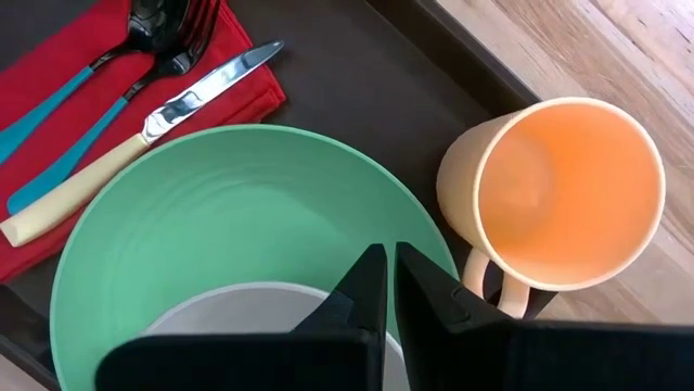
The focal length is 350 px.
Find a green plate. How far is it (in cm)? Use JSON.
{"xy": [254, 202], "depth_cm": 24.2}
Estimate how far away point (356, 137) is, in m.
0.242
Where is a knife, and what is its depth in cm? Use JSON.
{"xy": [56, 205], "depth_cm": 22.9}
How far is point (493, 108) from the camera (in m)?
0.240
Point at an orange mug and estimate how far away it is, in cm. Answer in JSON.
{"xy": [550, 180], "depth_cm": 23.6}
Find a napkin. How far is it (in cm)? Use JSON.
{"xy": [37, 75], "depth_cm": 23.1}
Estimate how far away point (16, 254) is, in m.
0.239
